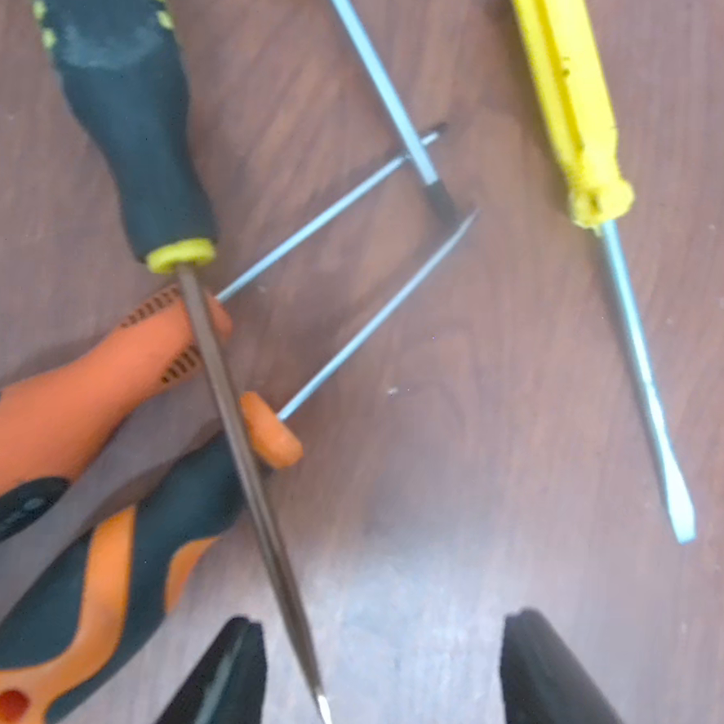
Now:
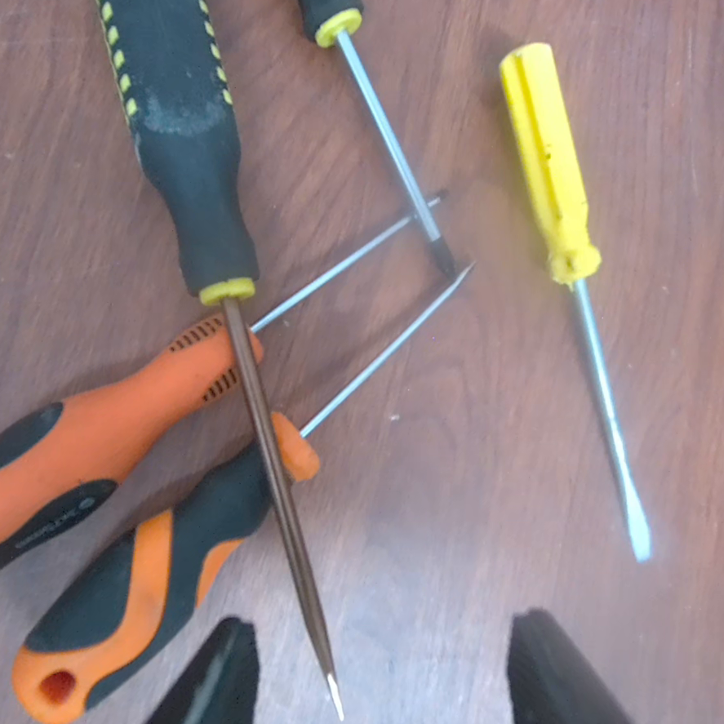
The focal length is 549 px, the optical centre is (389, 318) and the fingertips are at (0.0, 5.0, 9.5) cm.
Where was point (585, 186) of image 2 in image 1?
[614, 109]
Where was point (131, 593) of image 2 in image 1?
[86, 603]
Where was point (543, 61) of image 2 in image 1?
out of view
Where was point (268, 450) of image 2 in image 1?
[236, 437]
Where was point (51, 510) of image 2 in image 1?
out of view
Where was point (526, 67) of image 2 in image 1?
out of view
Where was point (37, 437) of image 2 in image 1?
out of view
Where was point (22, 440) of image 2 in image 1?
out of view
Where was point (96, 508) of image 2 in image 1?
[49, 507]
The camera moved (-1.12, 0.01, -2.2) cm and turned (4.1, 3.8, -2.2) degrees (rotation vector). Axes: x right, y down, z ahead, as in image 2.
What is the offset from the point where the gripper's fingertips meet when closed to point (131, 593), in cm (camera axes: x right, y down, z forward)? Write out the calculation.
In image 1: (86, 603)
Lens distortion: small
With the camera's turn undone = (86, 603) rotated by (-4.1, -3.8, 2.2) degrees = (10, 655)
Disparity in x = 10 - 131 = -121 px
Pixels from centre = 10 - 389 = -379 px
Depth = (focal length * move right - pixels from centre * move ahead) / disparity = (549 * (-1.12) - (-379) * (-2.2)) / (-121) = (-614.88 - 833.8) / (-121) = -1448.68 / (-121) = 12.0 cm
Right of the camera: about -5.6 cm
Down from the camera: about 5.6 cm
From the fingertips = (right, down, depth) - fingertips = (-5.6, 5.6, 12.0) - (0.0, 5.0, 9.5) = (-5.6, 0.6, 2.5) cm
Between the fingers? no
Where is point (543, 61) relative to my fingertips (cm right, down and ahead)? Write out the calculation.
In image 1: out of view, so can't triangulate
Depth: about 16.3 cm
Right of the camera: about 4.6 cm
Down from the camera: about -7.2 cm
From the fingertips = (right, down, depth) - fingertips = (4.6, -7.2, 16.3) - (0.0, 5.0, 9.5) = (4.6, -12.2, 6.8) cm
Between the fingers? no
